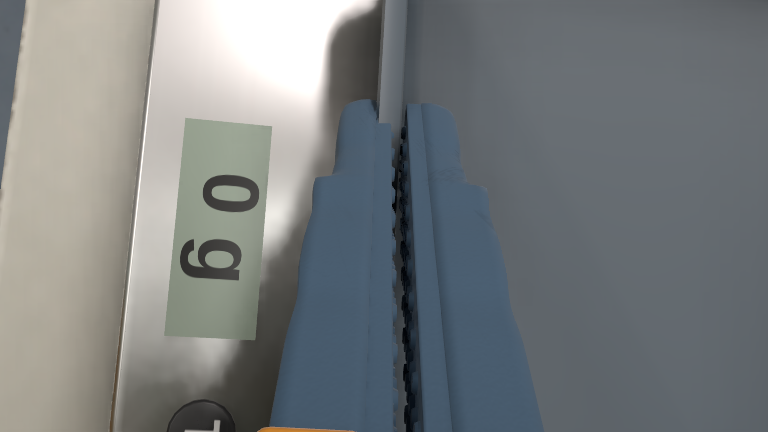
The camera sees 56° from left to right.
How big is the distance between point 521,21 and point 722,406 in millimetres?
118

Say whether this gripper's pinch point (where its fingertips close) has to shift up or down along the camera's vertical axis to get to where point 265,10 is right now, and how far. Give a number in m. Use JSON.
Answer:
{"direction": "up", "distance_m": 0.041}

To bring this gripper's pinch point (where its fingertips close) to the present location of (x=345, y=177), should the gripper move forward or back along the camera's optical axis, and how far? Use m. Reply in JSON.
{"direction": "back", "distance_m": 0.038}

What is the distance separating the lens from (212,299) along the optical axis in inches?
7.63

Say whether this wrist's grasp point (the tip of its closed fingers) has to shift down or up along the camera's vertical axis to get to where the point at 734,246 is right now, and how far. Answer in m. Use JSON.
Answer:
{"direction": "down", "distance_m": 0.027}

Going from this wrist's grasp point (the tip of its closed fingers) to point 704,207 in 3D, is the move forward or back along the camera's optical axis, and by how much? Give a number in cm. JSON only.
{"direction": "forward", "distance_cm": 3.3}

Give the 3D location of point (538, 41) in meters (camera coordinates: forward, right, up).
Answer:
(0.198, 0.043, 0.048)

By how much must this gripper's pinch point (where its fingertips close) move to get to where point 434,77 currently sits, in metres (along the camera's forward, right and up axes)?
(0.023, 0.011, 0.018)

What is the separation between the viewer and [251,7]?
0.207m

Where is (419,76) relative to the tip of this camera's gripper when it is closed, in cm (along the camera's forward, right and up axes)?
(2.3, 0.7, 1.8)

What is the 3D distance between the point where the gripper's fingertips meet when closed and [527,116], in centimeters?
4.6

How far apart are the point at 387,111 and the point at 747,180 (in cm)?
11.6

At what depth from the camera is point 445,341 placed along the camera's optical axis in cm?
9.3

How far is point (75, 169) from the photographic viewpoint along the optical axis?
0.689 feet

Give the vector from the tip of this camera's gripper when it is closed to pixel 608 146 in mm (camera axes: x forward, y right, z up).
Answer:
(30, 59, 0)

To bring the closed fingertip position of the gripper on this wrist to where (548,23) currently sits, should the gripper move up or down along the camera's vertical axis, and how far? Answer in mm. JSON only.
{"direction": "up", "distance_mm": 35}

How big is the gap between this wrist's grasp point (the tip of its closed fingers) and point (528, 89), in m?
0.049

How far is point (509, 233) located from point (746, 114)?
3.20 inches

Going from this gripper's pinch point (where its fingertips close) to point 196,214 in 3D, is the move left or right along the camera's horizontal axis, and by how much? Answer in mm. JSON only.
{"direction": "left", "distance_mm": 54}

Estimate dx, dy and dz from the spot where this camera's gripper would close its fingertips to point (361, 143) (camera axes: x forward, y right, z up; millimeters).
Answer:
(-25, -7, -4)
